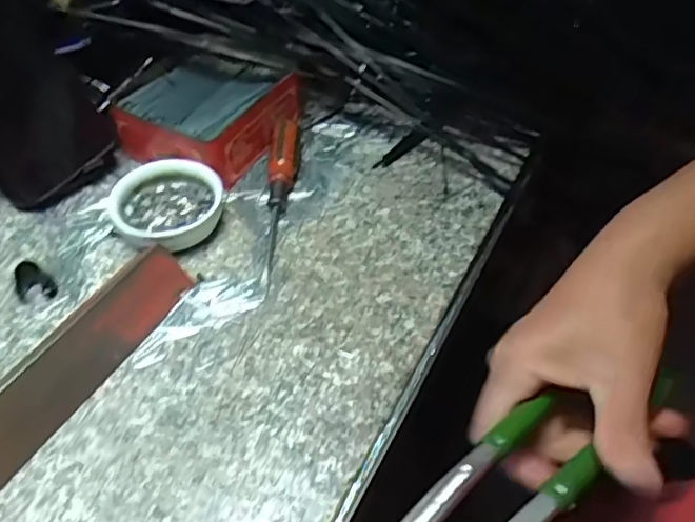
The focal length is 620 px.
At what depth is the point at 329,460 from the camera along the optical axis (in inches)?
12.76

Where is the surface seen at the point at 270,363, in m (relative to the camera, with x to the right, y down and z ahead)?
(-0.045, 0.060, 0.364)

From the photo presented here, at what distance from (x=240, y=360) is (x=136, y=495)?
0.090m

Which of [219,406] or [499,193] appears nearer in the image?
[219,406]

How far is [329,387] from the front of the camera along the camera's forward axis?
35.3 cm

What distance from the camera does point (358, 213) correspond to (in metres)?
0.452

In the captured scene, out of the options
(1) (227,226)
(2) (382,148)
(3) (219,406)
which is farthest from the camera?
(2) (382,148)

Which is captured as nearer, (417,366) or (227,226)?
(417,366)

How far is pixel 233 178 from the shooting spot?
1.525ft

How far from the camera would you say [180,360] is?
1.197 ft

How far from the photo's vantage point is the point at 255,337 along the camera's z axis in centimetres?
37.6

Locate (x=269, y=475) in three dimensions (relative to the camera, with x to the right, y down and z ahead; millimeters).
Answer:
(-40, 109, 318)

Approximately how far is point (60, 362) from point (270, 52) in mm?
277

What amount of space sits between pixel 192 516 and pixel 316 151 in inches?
11.46

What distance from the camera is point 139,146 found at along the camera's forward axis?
1.547ft

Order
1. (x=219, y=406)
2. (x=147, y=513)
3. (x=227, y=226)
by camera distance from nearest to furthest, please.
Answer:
(x=147, y=513) < (x=219, y=406) < (x=227, y=226)

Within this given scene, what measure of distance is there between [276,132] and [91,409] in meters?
0.242

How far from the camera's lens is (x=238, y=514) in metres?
0.305

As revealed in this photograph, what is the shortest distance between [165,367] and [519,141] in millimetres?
325

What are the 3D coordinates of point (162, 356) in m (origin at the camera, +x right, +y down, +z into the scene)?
(-0.109, 0.056, 0.367)

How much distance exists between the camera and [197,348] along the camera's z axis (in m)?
0.369

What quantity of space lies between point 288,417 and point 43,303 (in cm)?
17.6
